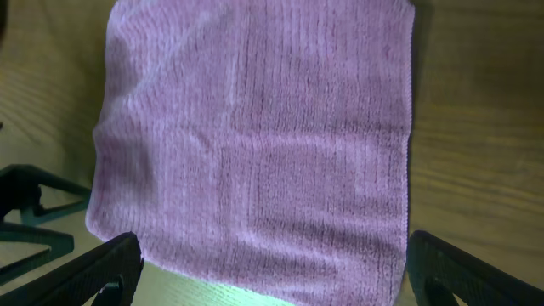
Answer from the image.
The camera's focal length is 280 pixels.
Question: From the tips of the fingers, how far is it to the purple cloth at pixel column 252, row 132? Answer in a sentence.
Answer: The distance separating the purple cloth from the fingertips is 14.7 centimetres.

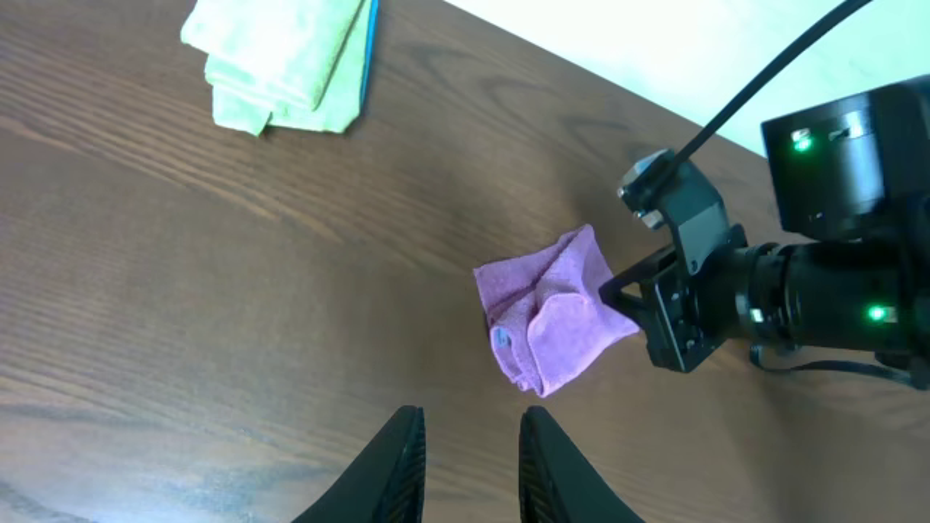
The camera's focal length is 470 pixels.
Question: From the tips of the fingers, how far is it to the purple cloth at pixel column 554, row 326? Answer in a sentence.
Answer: The distance separating the purple cloth from the fingertips is 35.9 centimetres.

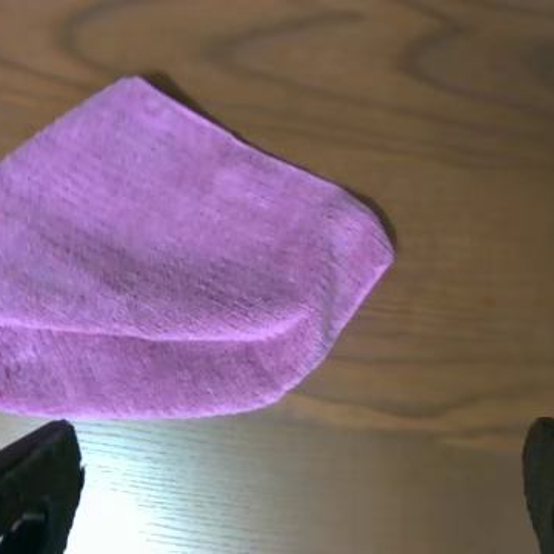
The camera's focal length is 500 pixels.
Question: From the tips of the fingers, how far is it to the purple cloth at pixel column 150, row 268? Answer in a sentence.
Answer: The distance separating the purple cloth from the fingertips is 26.7 centimetres.

